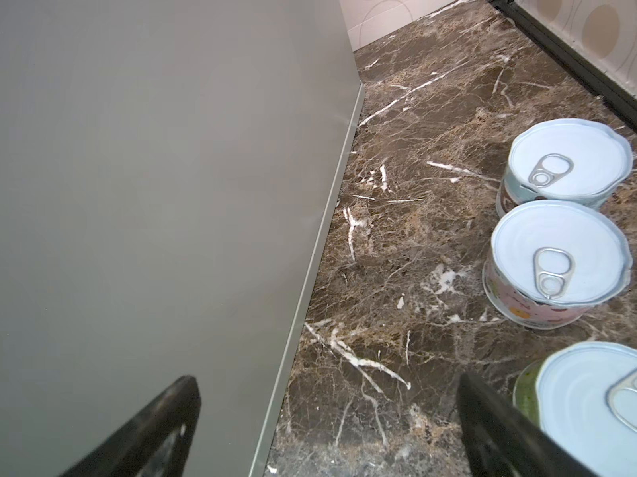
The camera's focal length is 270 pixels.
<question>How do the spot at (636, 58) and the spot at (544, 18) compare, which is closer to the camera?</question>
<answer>the spot at (636, 58)</answer>
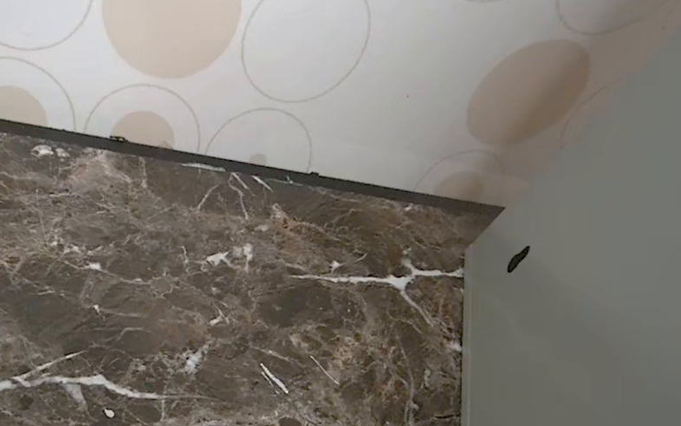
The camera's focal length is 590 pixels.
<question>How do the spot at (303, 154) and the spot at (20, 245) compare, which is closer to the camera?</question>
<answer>the spot at (20, 245)</answer>
